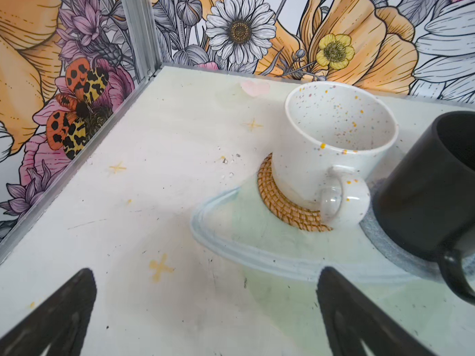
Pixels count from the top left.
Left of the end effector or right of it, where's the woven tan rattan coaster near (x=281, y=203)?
Right
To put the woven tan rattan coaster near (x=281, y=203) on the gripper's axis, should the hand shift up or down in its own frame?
Down
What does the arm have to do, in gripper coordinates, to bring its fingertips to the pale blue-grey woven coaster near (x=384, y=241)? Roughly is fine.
7 inches to the right, 3 inches down, 4 inches forward
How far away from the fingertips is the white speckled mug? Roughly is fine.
5 inches
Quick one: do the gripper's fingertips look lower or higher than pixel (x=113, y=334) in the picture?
Higher
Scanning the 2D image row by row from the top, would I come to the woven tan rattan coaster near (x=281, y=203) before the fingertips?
Yes
